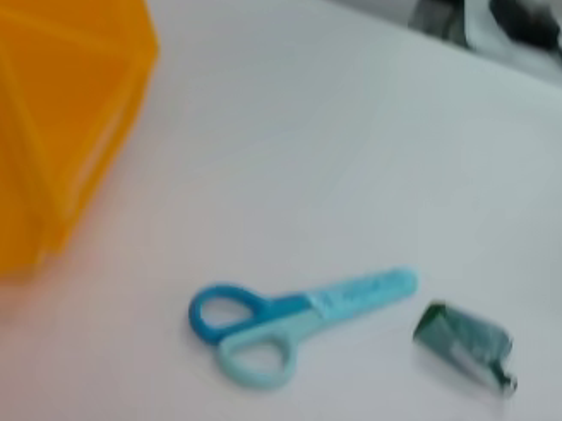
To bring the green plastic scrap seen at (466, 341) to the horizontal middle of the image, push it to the left.
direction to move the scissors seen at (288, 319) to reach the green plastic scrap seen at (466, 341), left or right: right
